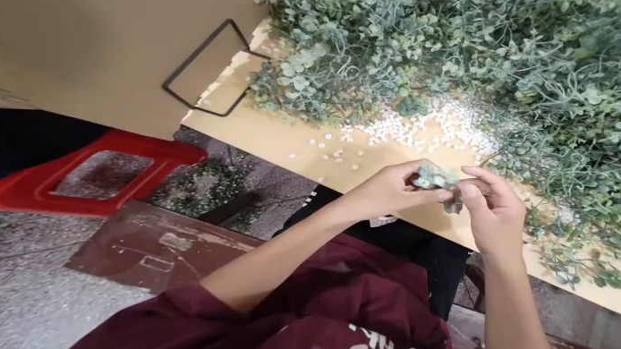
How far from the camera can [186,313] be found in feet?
1.20

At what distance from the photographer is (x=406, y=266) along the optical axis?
496mm

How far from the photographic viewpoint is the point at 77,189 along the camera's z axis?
4.517 feet

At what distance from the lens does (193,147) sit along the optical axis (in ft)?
4.10

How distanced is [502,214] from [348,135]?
0.25m

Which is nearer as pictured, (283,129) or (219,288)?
(219,288)

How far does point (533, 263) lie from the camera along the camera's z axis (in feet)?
1.24

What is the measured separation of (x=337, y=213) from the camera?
0.34 m

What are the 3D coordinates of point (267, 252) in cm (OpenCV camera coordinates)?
(-3.9, 10.9, 35.6)

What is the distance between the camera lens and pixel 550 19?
11.22 inches

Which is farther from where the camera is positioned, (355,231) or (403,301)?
(355,231)

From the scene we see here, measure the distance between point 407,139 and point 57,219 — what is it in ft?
4.75

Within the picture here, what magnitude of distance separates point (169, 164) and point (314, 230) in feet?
3.18

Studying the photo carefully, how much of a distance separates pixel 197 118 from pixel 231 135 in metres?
0.06

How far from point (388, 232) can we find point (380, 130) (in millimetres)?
283

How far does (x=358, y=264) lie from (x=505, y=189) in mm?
312

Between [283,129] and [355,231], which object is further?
[355,231]

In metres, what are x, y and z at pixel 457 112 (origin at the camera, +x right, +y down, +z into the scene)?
(0.240, -0.133, 0.410)

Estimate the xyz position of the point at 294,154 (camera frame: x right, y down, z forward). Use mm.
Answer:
(-19, -41, 431)

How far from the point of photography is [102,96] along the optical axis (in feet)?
1.19

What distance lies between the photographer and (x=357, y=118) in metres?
0.42
